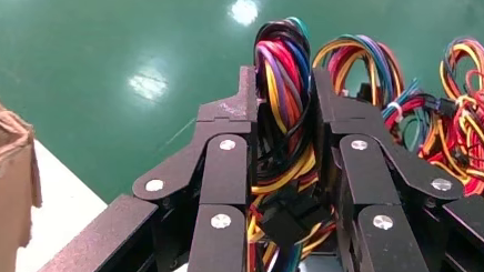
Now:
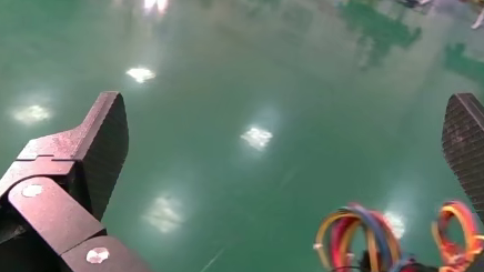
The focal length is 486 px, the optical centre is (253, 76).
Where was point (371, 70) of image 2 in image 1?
out of view
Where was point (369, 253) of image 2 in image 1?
[369, 85]
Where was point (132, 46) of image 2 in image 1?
out of view
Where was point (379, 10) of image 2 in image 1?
out of view
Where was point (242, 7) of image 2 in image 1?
out of view
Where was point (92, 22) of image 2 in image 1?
out of view
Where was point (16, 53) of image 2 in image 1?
out of view
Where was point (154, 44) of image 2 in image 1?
out of view
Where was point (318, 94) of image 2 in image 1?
out of view
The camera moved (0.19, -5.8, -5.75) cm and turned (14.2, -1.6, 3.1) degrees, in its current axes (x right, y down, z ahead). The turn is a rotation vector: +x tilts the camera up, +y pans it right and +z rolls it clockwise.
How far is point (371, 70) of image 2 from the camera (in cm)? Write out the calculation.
Same point in image 1: out of view, so can't triangulate
Estimated depth ≈ 327.6 cm
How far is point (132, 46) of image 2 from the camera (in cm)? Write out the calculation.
Same point in image 1: out of view, so can't triangulate
Estimated depth ≈ 265.4 cm
